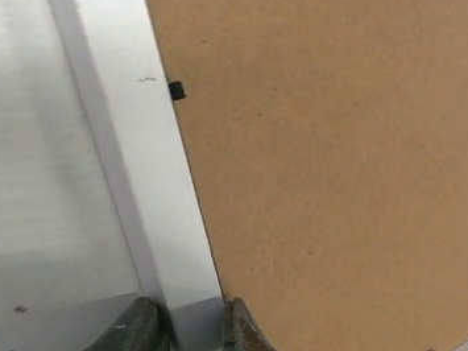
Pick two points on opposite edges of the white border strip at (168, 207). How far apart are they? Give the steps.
Actual span ≈ 2.0 cm
Endpoints: (122, 222), (196, 199)
Span in pixels = √((196 - 122)² + (222 - 199)²) = 77 px
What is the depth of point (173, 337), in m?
0.15
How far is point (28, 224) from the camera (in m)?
0.13
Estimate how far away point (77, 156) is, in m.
0.13
